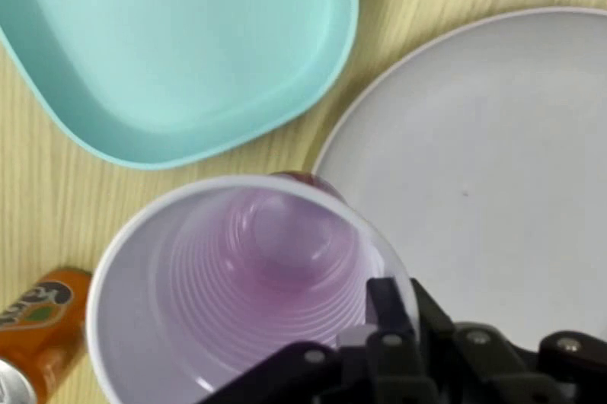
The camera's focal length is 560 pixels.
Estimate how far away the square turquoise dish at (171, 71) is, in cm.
29.9
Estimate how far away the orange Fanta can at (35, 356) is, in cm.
33.2
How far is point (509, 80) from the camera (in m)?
0.309
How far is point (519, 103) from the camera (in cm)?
31.3
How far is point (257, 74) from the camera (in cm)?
32.5
